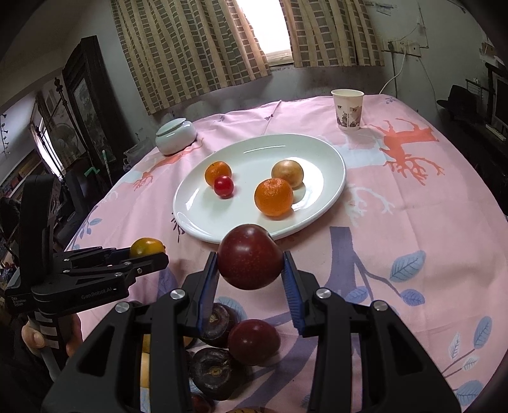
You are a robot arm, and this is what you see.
grip width for the small red fruit at <223, 185> (centimetres) ... 3.1
measured distance the paper cup at <348, 101> to the white plate at <205, 215> (centimetres) ... 34.3
camera depth of the white plate (centimetres) ... 27.6
